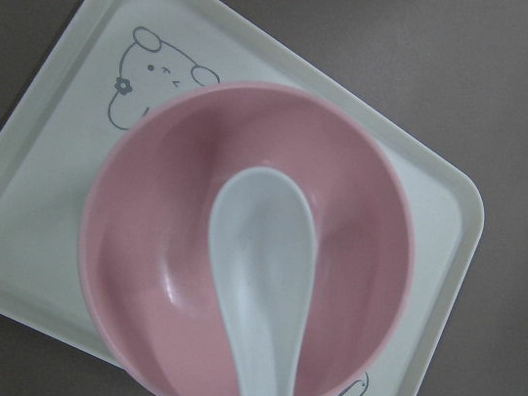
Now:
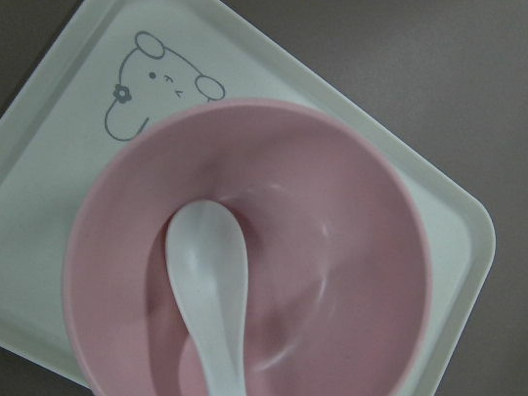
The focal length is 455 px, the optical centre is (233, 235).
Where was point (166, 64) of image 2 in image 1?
[163, 56]
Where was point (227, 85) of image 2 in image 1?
[221, 74]
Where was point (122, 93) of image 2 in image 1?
[123, 85]
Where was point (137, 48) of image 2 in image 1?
[135, 42]
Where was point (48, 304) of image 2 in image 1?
[63, 284]
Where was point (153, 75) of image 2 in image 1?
[151, 67]
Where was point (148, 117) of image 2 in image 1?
[148, 107]
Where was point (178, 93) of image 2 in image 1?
[175, 83]
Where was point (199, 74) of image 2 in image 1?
[195, 65]
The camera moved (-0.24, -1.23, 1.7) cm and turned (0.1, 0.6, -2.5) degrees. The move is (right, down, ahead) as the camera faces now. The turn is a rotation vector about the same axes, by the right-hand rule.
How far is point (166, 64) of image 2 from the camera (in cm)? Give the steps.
In image 1: (163, 56)
Lens distortion: small
Corrected for the turn = (163, 56) rotated by (-0.1, -0.6, 2.5) degrees = (166, 54)
Disparity in y = 54 - 64 = -10 px
Pixels from centre = 54 - 235 = -181 px
Depth = (focal length · move down - pixels from centre · move ahead) / disparity = (455 · (-1.23) - (-181) · 1.7) / (-10) = (-559.65 - (-307.7)) / (-10) = -251.95 / (-10) = 25.2 cm
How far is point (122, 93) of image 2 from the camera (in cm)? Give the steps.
In image 1: (123, 85)
Lens distortion: small
Corrected for the turn = (123, 85) rotated by (-0.1, -0.6, 2.5) degrees = (125, 81)
Disparity in y = 81 - 93 = -12 px
Pixels from centre = 81 - 235 = -154 px
Depth = (focal length · move down - pixels from centre · move ahead) / disparity = (455 · (-1.23) - (-154) · 1.7) / (-12) = (-559.65 - (-261.8)) / (-12) = -297.85 / (-12) = 24.8 cm
